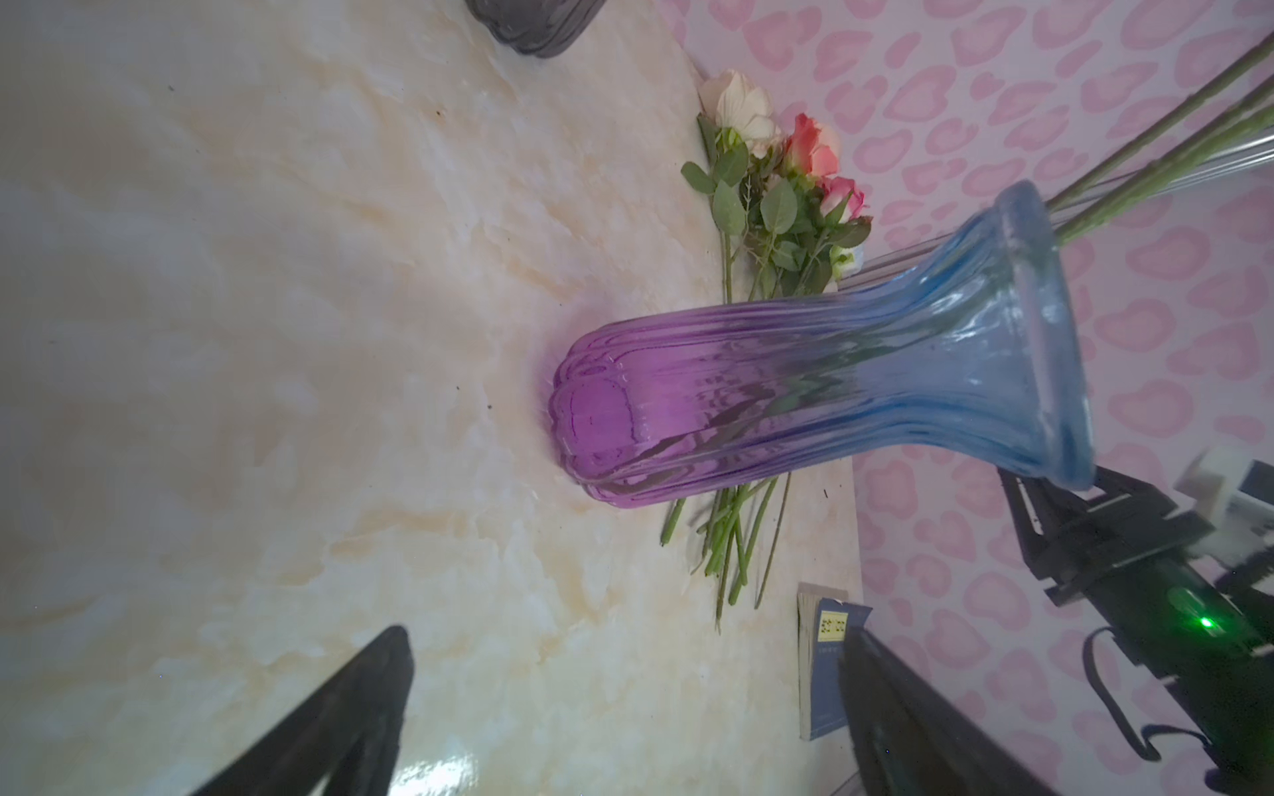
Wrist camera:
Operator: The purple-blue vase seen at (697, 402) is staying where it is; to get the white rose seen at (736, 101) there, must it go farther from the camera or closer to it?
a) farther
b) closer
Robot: b
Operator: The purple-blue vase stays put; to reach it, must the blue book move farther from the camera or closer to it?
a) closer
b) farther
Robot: a
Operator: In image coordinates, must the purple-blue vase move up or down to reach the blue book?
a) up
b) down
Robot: b
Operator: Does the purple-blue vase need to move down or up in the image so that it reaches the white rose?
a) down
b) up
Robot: b
